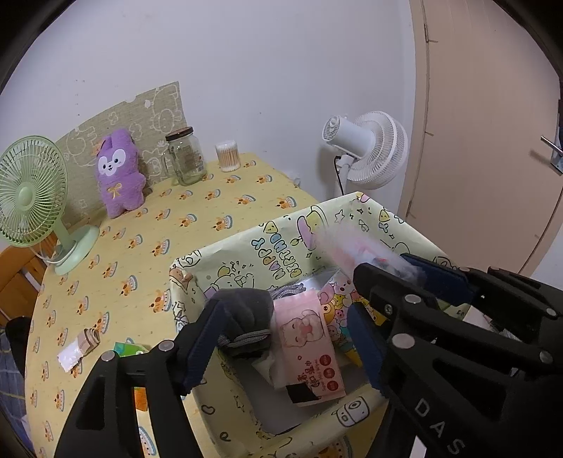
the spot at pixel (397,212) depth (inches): 49
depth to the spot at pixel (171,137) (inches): 16
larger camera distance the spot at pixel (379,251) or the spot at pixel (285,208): spot at pixel (285,208)
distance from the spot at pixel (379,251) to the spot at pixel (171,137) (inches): 20
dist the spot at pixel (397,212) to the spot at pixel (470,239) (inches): 21
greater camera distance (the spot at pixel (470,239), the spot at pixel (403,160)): spot at pixel (470,239)
